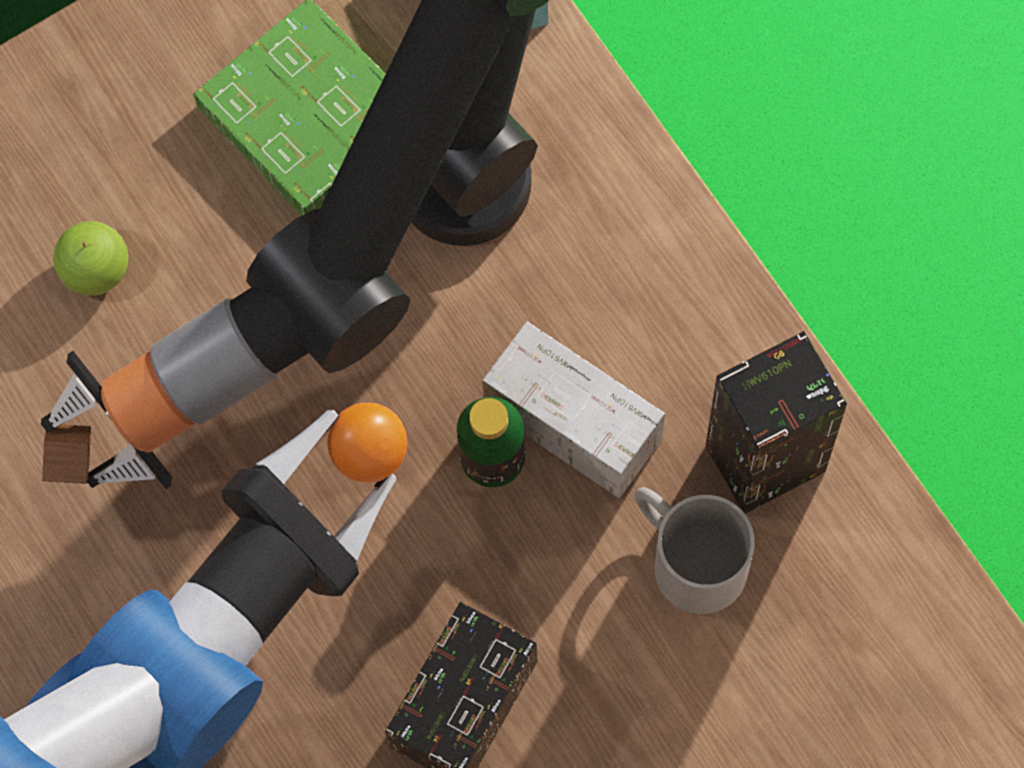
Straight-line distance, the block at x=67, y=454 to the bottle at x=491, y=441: 0.34 m.
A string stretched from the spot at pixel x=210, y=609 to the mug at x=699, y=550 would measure 0.43 m.
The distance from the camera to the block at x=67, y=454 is 2.20 m.
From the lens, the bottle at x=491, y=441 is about 2.21 m away.
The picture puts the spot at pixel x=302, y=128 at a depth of 2.37 m.
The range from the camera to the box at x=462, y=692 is 2.18 m.
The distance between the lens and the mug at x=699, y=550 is 2.28 m.
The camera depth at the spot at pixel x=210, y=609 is 2.09 m.
